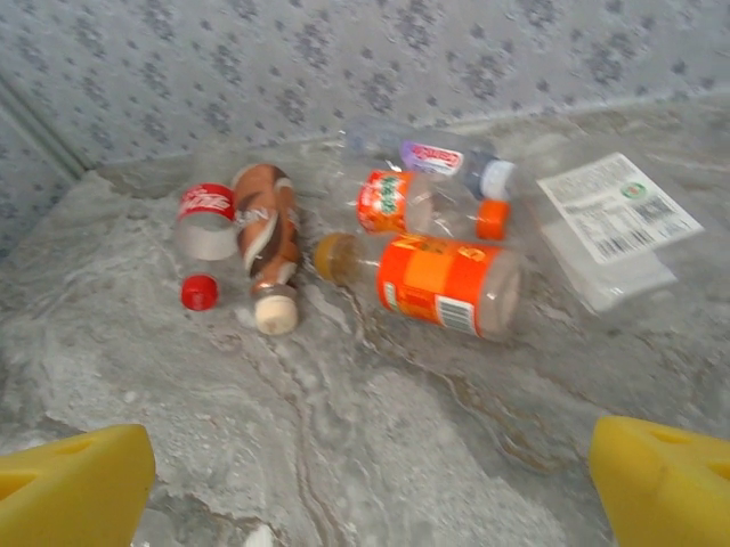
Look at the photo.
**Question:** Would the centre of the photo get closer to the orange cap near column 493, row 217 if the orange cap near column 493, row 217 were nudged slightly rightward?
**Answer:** No.

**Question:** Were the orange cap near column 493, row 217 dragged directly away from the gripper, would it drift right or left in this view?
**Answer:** Right.

